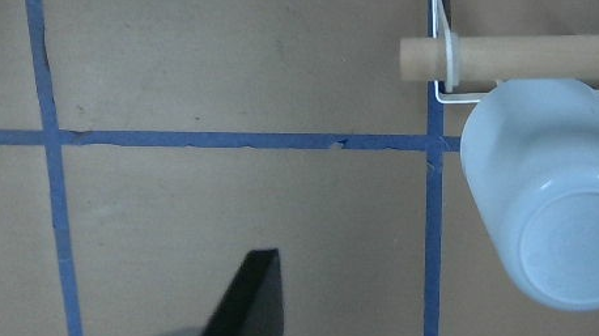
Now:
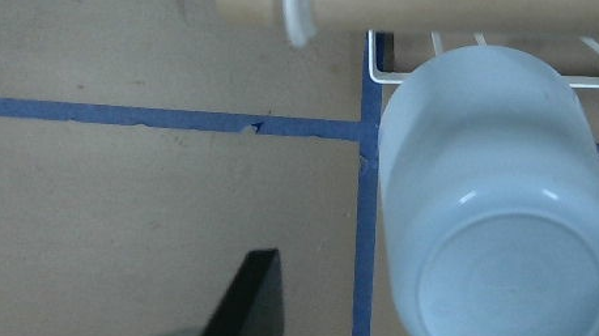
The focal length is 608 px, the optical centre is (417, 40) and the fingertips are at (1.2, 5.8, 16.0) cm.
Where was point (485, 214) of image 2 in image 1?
[562, 194]
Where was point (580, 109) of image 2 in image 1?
out of view
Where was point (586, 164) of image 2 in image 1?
out of view
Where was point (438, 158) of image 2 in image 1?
[523, 159]
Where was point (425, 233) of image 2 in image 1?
[521, 209]
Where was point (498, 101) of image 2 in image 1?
[559, 116]
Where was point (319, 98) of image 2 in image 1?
[393, 118]
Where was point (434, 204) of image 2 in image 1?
[526, 190]
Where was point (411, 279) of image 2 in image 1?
[514, 240]
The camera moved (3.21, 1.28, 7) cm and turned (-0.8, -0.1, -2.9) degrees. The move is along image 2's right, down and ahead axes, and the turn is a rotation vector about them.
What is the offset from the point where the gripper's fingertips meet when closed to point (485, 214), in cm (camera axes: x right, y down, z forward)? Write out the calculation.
Same point in image 1: (562, 194)
Lens distortion: small
Corrected for the turn = (562, 194) rotated by (0.8, 0.1, 2.9) degrees = (555, 192)
Shift in x = 555 − 485 = 70 px
Pixels from centre = 555 − 417 = 138 px
Depth = (focal length × move right − pixels from centre × move ahead) ÷ shift = (608 × 3.21 − 138 × 7) ÷ 70 = (1951.68 − 966) ÷ 70 = 985.68 ÷ 70 = 14.1 cm
Right of the camera = (x − centre x) × depth ÷ focal length = (485 − 417) × 14.1 ÷ 608 = 1.6 cm
Down from the camera = (y − centre y) × depth ÷ focal length = (214 − 40) × 14.1 ÷ 608 = 4.0 cm
Offset = (right, down, depth) − fingertips = (1.6, 4.0, 14.1) − (1.2, 5.8, 16.0) = (0.4, -1.8, -1.9) cm
Between the fingers? no
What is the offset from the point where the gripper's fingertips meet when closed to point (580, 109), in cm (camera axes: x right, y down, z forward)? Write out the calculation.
Same point in image 1: out of view, so can't triangulate
Depth ≈ 18.9 cm
Right of the camera = (x − centre x) × depth ÷ focal length = (580 − 417) × 18.9 ÷ 608 = 5.1 cm
Down from the camera = (y − centre y) × depth ÷ focal length = (109 − 40) × 18.9 ÷ 608 = 2.1 cm
Offset = (right, down, depth) − fingertips = (5.1, 2.1, 18.9) − (1.2, 5.8, 16.0) = (3.9, -3.7, 2.9) cm
Between the fingers? no
